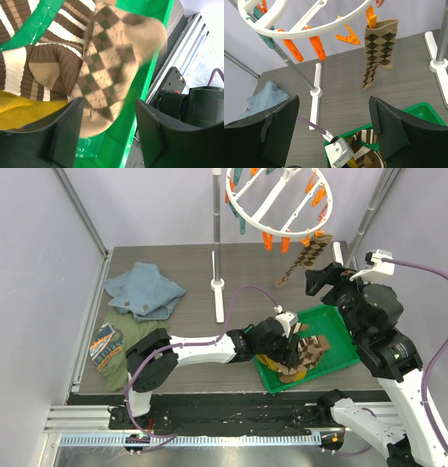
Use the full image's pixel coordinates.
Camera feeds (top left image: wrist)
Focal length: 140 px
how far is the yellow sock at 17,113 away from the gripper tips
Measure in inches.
Looks like 4.3 inches.
